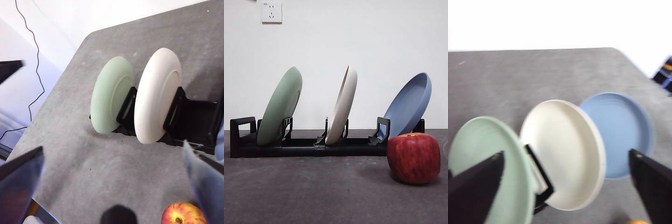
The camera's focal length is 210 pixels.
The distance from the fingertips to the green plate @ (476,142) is 279 mm.
